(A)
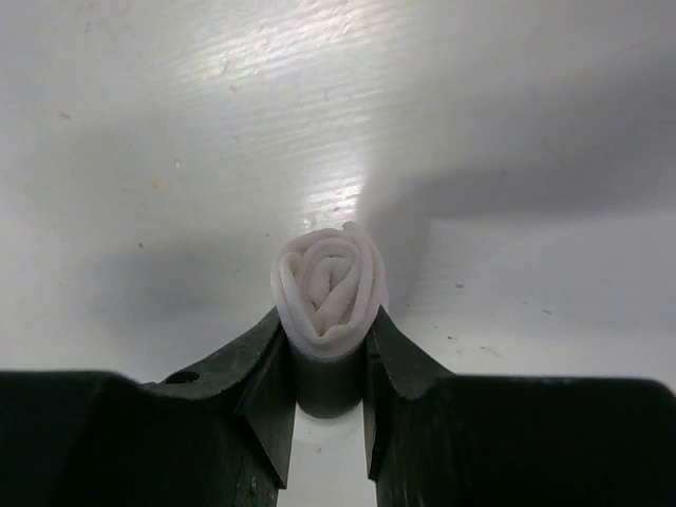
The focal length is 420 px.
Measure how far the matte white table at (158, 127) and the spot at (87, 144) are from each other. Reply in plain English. Around 48mm, point to point.
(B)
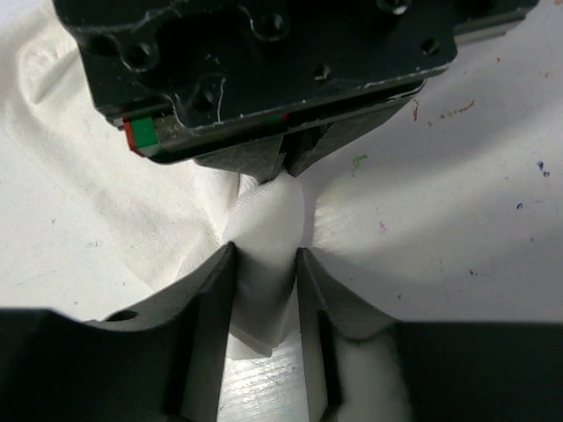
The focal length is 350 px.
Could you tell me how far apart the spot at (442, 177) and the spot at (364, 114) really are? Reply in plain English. About 78mm apart.
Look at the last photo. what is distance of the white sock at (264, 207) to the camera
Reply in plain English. Looks like 139mm.
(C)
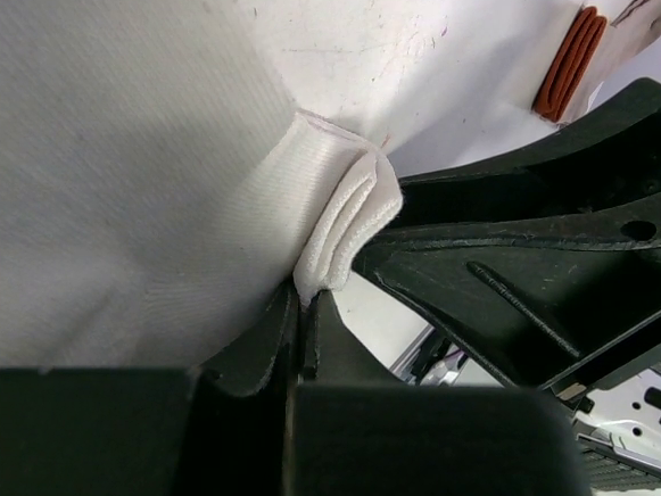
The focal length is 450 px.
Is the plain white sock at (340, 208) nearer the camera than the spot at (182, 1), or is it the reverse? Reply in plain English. That's the spot at (182, 1).
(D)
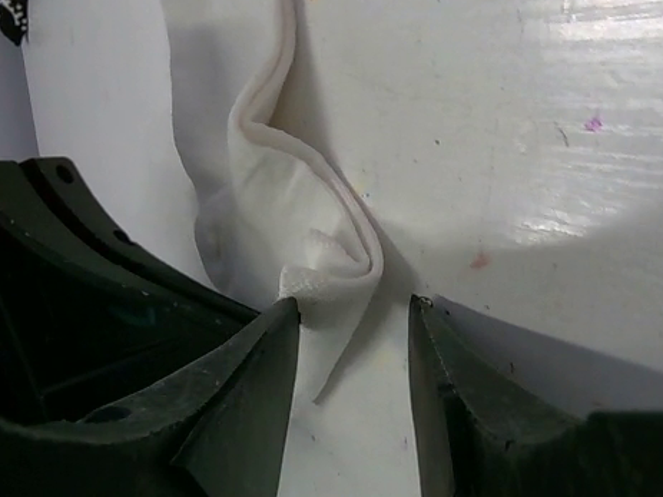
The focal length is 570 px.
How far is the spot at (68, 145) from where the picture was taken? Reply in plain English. Estimated at 497mm.
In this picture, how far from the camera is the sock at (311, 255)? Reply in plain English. 167mm, roughly.
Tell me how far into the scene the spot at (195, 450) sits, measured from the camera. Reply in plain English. It's roughly 70mm from the lens.
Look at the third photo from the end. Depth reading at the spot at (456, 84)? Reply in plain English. The spot at (456, 84) sits about 138mm away.
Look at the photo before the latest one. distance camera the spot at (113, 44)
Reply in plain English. Depth: 67mm.
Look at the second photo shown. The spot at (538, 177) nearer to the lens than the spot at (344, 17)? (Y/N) N
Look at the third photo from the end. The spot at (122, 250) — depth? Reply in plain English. It's about 182mm away.
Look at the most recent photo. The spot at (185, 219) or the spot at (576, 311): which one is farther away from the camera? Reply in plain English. The farther one is the spot at (185, 219).
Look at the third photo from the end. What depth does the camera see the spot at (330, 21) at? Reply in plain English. It's roughly 58mm from the lens.
